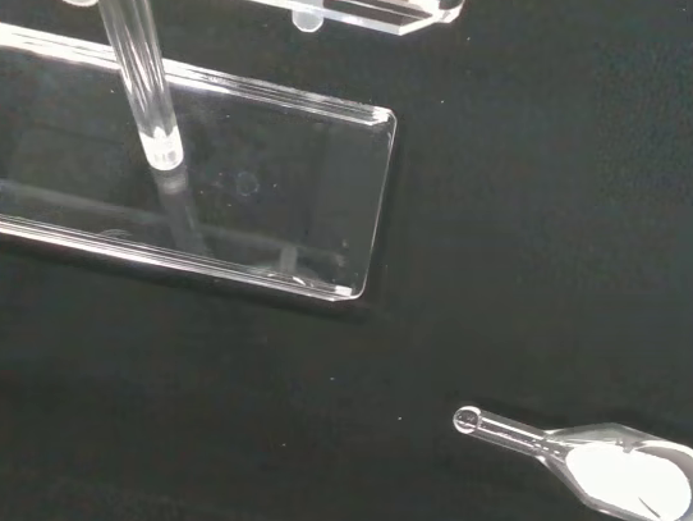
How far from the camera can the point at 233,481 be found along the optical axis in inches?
12.36

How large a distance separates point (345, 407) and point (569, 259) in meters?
0.12

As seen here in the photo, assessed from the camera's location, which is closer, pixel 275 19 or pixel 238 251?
pixel 238 251

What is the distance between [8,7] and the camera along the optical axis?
1.242 ft

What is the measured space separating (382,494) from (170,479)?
0.09 metres

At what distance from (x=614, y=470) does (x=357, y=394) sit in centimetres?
11.0

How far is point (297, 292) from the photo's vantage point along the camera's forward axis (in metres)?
0.34

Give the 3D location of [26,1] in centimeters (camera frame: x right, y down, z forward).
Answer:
(-15.3, -12.4, 38.0)

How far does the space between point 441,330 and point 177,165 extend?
14.1 cm

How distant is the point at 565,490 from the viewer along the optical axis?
12.80 inches

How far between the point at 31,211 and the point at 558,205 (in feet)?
0.78

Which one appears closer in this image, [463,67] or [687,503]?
[687,503]

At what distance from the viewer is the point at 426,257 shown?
35.5 cm

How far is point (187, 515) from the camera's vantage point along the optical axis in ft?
1.01

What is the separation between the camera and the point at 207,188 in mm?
356

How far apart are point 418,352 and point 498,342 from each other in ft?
0.12

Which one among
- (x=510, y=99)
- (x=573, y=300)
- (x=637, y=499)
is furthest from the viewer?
(x=510, y=99)

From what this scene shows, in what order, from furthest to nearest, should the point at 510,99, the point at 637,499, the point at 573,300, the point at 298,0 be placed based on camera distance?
the point at 510,99 > the point at 573,300 > the point at 637,499 > the point at 298,0

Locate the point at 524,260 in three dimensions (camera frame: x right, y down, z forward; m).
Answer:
(0.082, 0.000, 0.359)

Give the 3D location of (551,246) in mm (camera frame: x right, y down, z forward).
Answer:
(95, -7, 363)

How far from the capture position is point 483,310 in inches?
13.73

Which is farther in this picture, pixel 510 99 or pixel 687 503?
pixel 510 99

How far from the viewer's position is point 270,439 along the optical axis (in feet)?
1.05
